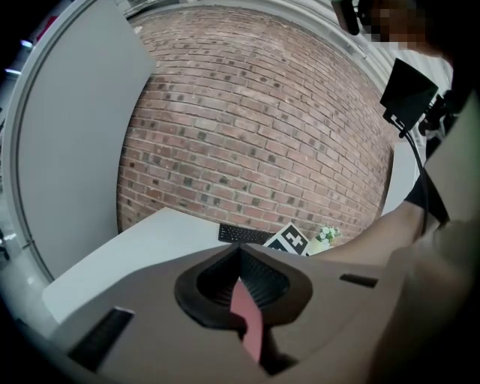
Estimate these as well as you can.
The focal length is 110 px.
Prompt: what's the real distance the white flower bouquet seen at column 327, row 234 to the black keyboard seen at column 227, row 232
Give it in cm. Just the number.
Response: 50.5

